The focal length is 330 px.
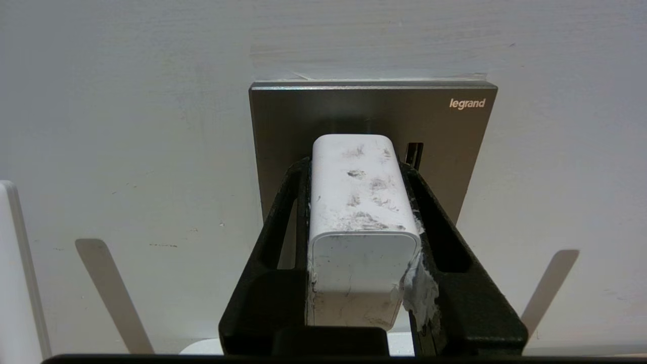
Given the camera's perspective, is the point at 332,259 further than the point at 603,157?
No

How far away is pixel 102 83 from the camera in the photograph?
117 mm

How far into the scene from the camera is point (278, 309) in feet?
0.231

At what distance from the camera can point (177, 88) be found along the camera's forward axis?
118 mm

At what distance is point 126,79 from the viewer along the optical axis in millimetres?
116

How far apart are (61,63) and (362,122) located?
10.4cm

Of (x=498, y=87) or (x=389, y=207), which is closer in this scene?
(x=389, y=207)

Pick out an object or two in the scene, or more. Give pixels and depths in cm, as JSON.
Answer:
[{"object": "smudged white adapter", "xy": [362, 201], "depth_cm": 9.1}, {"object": "grey wall socket", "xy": [283, 121], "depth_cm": 11.8}]

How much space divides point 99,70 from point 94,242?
84mm

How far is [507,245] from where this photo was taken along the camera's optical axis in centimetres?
16.6

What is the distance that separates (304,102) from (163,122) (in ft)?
0.179

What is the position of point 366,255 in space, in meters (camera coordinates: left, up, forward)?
(-0.012, -0.018, 0.087)

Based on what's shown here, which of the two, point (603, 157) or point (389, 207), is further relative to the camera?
point (603, 157)

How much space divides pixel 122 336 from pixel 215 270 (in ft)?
0.276

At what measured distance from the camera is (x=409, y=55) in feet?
0.375

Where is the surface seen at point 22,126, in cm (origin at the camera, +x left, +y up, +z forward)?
(11.1, 2.2, 12.5)

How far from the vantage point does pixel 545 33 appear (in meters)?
0.112

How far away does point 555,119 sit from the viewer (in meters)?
0.129
